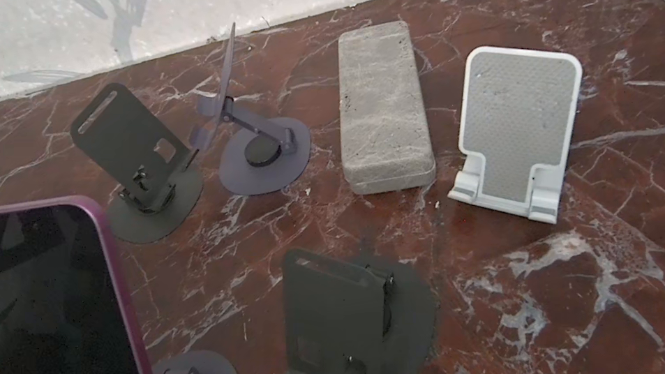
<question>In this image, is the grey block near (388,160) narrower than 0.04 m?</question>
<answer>No</answer>
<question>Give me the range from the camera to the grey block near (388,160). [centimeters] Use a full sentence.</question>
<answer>Along the camera's viewing axis, the grey block near (388,160) is 33.7 cm out.</answer>
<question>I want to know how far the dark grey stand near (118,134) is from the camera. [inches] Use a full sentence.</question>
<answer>The z-distance from the camera to the dark grey stand near (118,134) is 13.7 in.</answer>
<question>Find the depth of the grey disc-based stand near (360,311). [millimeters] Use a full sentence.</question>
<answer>The distance between the lens and the grey disc-based stand near (360,311) is 235 mm.</answer>
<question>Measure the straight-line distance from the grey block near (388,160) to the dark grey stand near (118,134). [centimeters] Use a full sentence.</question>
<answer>A straight line from the grey block near (388,160) to the dark grey stand near (118,134) would be 19.9 cm long.</answer>
